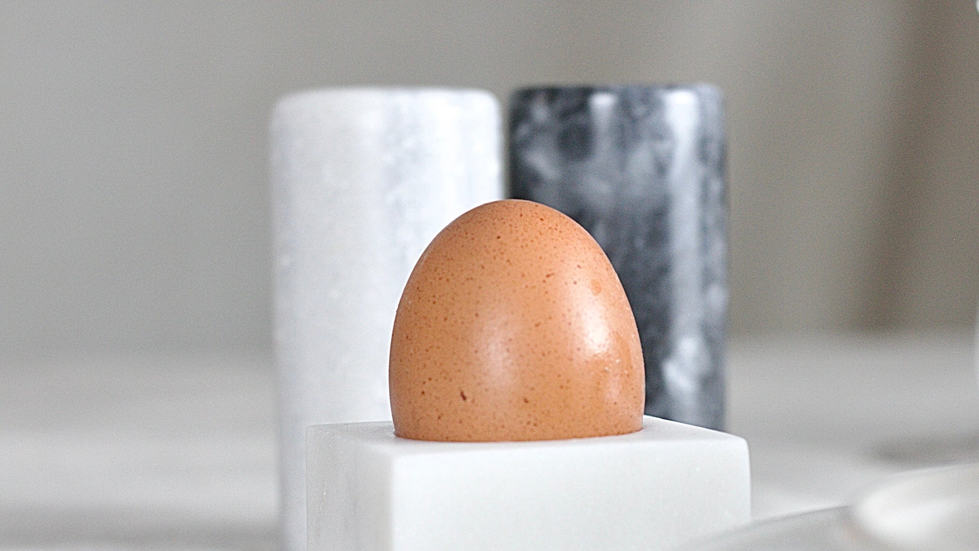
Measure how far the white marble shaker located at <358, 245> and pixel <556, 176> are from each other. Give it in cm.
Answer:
5.1 centimetres
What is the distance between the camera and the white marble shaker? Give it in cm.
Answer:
50.1 centimetres
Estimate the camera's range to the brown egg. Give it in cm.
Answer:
39.1 centimetres
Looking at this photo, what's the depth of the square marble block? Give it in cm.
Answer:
38.4 centimetres
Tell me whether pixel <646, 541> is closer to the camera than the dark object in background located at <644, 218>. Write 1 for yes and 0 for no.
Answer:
1
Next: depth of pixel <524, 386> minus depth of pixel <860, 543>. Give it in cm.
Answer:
9.7 centimetres
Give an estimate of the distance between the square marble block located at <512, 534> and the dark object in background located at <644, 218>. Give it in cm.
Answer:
15.5 centimetres
